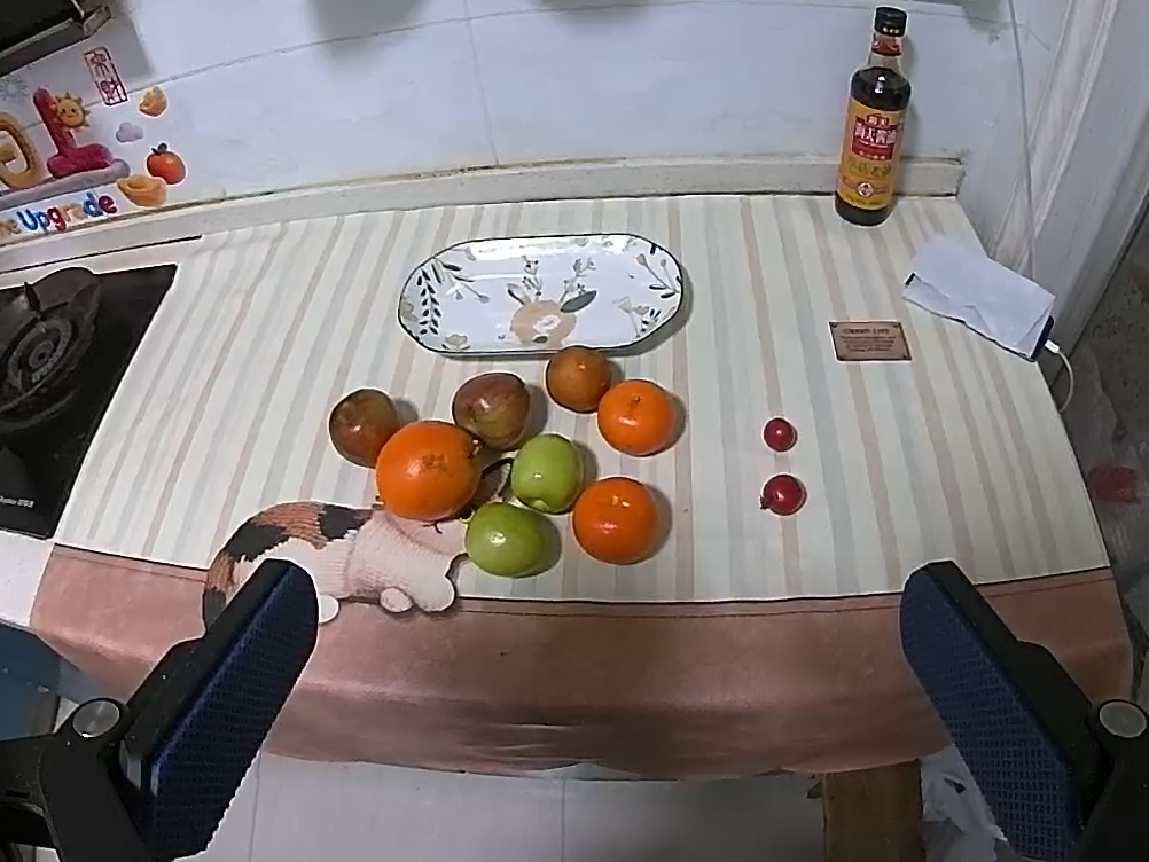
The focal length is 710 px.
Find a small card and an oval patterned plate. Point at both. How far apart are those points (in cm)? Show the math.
Small card: at (870, 339), depth ≈ 64.6 cm
Oval patterned plate: at (429, 320), depth ≈ 68.8 cm
Difference across the image ≈ 42.8 cm
Depth difference = 68.8 - 64.6 = 4.2 cm
Straight-line distance = sqrt(difference across the image^2 + depth difference^2) = sqrt(42.8^2 + 4.2^2) = 43.0 cm
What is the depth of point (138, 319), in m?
0.749
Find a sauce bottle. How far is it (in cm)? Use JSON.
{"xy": [876, 136], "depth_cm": 66.3}
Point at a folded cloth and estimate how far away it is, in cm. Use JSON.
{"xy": [979, 297], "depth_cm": 64.2}
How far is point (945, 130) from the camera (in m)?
0.725
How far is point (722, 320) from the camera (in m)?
0.675
